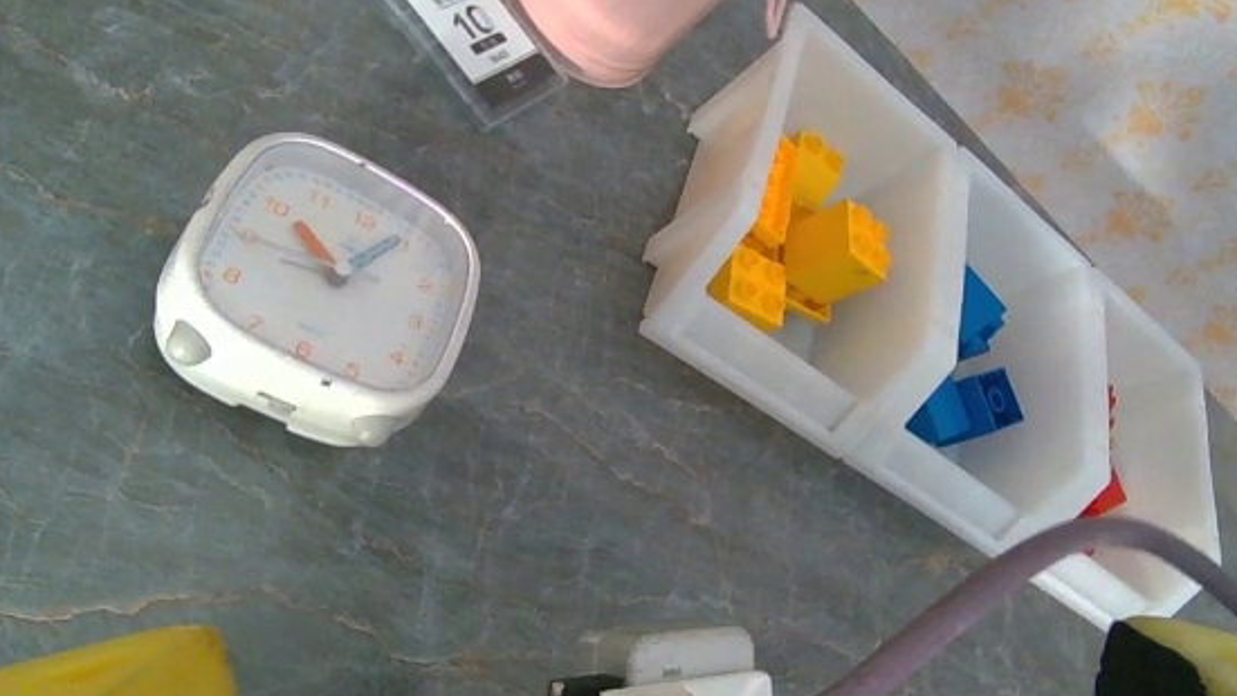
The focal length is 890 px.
Question: Planning a pinch grasp on the white clock: how wide is it?
a: 89mm b: 55mm
Answer: a

Question: Work out which of the blue lego at <982, 310> and the white clock is closer to the camera.
a: the white clock b: the blue lego
Answer: a

